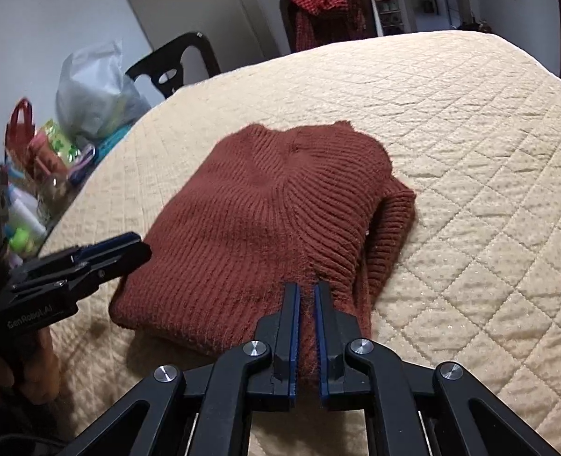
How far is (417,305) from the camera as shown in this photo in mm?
136

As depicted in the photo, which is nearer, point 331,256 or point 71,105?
point 331,256

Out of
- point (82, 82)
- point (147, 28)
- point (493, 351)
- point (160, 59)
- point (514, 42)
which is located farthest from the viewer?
point (514, 42)

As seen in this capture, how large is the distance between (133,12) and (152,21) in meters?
0.135

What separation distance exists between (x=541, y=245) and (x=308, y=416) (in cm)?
16.4

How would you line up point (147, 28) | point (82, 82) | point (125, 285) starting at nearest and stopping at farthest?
point (125, 285) → point (82, 82) → point (147, 28)

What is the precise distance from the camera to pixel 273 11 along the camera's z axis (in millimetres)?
1006

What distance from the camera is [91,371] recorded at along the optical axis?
0.609 ft

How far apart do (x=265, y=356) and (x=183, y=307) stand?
84 mm

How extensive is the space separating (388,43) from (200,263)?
552 millimetres

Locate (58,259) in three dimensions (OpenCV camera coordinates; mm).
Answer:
(-181, 26, 181)

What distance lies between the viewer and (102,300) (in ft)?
0.794

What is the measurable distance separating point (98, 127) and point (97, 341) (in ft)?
2.883

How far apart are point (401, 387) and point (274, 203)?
12.8cm

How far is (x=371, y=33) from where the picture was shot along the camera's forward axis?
0.851 metres

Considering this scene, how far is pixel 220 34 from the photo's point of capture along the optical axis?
3.431 ft

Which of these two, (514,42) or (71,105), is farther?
(514,42)

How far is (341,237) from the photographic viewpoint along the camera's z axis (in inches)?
5.50

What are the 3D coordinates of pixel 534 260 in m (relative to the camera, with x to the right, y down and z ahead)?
(0.144, 0.020, 0.117)

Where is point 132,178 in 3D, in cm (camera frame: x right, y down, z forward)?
(-24.9, -7.9, 43.0)

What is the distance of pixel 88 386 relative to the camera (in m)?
0.175

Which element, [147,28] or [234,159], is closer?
[234,159]

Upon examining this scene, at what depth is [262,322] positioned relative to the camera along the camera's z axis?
0.096 m
